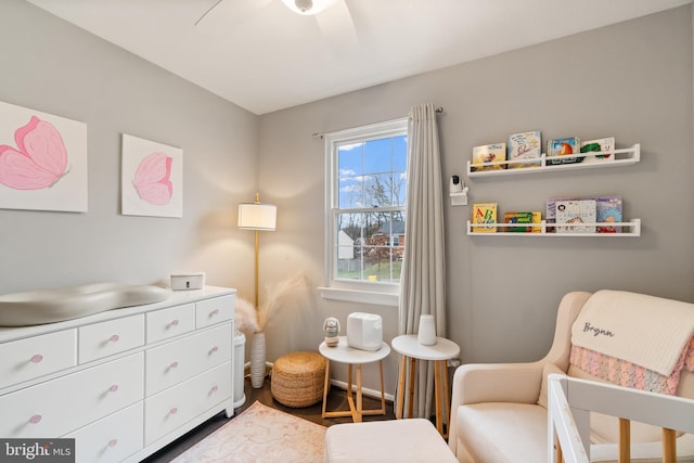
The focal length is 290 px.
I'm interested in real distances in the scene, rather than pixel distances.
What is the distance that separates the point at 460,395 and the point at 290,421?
123 centimetres

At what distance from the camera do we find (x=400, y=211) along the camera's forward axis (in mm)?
2350

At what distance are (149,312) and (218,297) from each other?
17.7 inches

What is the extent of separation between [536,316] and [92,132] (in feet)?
9.82

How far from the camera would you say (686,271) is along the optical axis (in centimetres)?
150

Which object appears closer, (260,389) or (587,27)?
(587,27)

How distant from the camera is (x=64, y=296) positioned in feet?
4.51

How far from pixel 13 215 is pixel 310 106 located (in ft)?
6.94

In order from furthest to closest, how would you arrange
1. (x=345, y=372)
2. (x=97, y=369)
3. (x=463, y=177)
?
1. (x=345, y=372)
2. (x=463, y=177)
3. (x=97, y=369)

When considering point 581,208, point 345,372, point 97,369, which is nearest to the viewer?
point 97,369

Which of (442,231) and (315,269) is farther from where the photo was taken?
(315,269)

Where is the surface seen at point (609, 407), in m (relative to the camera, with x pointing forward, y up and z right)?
(0.70, -0.42, 0.64)

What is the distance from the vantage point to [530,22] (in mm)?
1652

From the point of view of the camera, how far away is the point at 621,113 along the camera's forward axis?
162cm

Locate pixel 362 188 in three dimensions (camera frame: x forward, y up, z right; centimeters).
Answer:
(253, 38, 14)

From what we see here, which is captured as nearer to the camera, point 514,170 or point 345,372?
point 514,170

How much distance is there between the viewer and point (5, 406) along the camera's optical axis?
1.13 m

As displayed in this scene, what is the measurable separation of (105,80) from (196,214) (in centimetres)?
103

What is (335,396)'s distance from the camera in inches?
93.3

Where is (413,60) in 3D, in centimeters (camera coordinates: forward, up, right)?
(202, 120, 47)

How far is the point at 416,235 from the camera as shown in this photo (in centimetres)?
210

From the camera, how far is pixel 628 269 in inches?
63.2

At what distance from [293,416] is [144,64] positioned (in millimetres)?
2719
